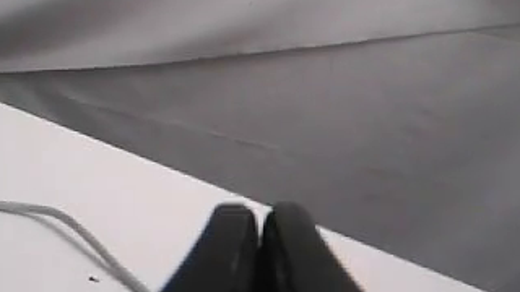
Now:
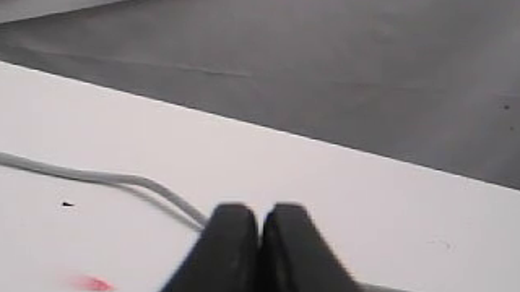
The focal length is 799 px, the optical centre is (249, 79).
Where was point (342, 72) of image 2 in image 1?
[370, 160]
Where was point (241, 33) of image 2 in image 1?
[275, 109]
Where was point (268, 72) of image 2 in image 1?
[298, 150]
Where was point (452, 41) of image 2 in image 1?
[484, 143]
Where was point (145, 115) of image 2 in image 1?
[176, 195]
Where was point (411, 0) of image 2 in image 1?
[448, 98]
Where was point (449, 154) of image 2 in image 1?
[470, 256]
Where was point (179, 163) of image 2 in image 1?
hidden
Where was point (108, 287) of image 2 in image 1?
out of view
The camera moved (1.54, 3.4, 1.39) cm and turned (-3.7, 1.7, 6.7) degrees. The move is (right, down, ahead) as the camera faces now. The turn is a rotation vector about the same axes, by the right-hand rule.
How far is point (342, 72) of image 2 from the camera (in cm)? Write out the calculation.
In image 1: (370, 160)
Lens distortion: small
Corrected for the turn = (370, 160) rotated by (3.7, -1.7, -6.7) degrees = (351, 95)
Shift in y = 95 - 72 = 23 px
Pixels from centre = 95 - 79 = 16 px
Depth = (focal length · move down - pixels from centre · move ahead) / shift = (799 · 3.4 - 16 · 1.39) / 23 = (2716.6 - 22.24) / 23 = 2694.36 / 23 = 117.1 cm
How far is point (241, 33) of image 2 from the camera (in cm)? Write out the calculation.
In image 1: (275, 109)
Lens distortion: small
Corrected for the turn = (275, 109) rotated by (3.7, -1.7, -6.7) degrees = (252, 56)
Shift in y = 56 - 33 = 23 px
Pixels from centre = 56 - 79 = -23 px
Depth = (focal length · move down - pixels from centre · move ahead) / shift = (799 · 3.4 - (-23) · 1.39) / 23 = (2716.6 - (-31.97)) / 23 = 2748.57 / 23 = 119.5 cm
